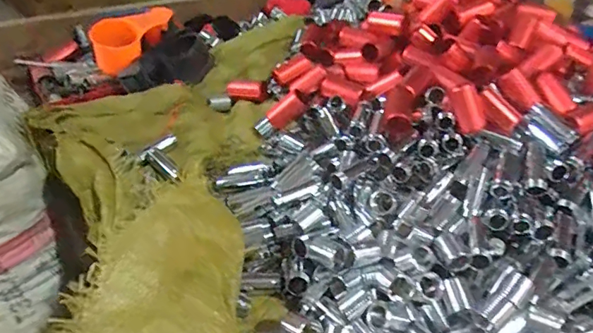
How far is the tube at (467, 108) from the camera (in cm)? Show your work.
Edges: (461, 85), (476, 132)
Real span: about 6.3 cm
Span in pixels = sqrt((476 - 461)^2 + (132 - 85)^2) = 49 px
Focal length: about 460 px
Distance = focal length * real span / span in pixels = 460 * 6.3 / 49 = 59.1 cm
